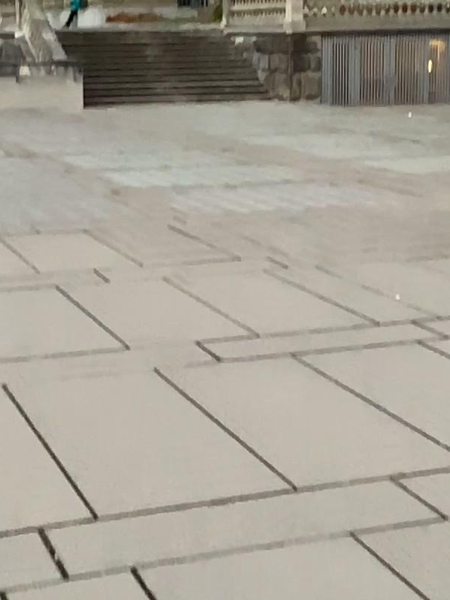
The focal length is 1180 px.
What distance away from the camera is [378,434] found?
4957 millimetres

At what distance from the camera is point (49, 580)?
11.7ft

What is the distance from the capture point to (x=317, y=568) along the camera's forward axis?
3646mm

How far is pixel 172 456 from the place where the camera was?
462cm

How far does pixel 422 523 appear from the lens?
400 centimetres

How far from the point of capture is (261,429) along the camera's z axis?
196 inches
